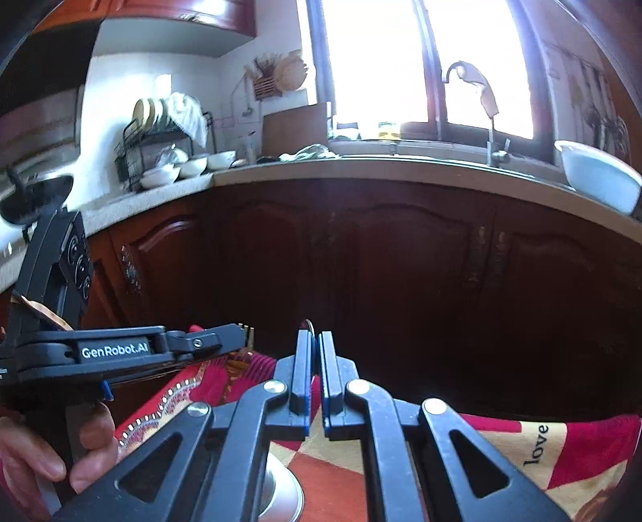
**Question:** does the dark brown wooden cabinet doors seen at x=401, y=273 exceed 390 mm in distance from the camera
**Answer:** yes

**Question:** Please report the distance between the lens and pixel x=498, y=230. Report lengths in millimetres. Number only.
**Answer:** 394

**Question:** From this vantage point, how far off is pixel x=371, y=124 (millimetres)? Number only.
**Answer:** 928

